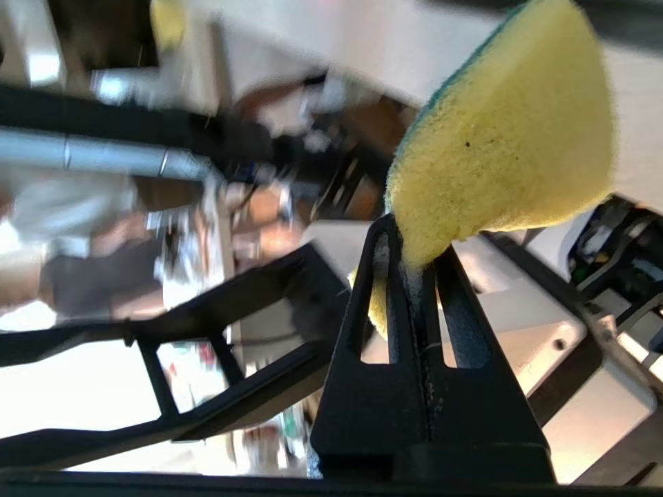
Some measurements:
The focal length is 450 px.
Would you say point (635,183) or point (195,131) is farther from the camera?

point (195,131)

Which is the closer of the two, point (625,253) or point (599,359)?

point (599,359)

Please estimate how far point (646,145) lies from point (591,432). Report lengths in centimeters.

26.0 cm

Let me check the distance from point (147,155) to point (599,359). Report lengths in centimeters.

50.3 cm

